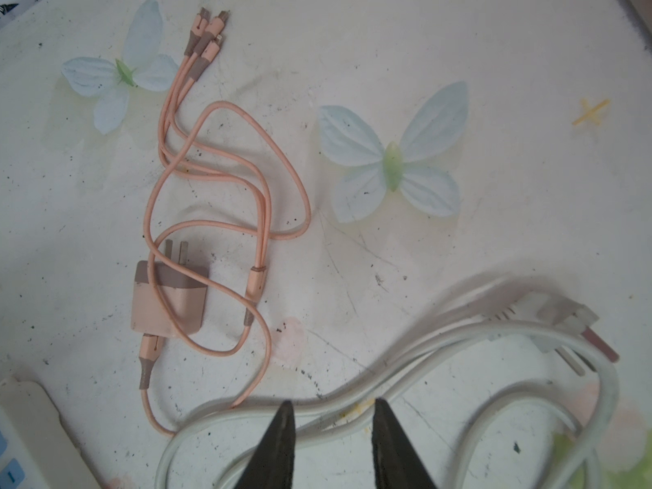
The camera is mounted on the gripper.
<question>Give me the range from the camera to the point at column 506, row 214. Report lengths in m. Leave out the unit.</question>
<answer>0.173</answer>
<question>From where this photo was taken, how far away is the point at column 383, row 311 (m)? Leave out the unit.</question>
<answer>0.181</answer>
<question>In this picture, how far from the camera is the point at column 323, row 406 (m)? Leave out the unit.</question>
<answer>0.180</answer>
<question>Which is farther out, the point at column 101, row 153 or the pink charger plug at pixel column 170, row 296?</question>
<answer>point at column 101, row 153</answer>
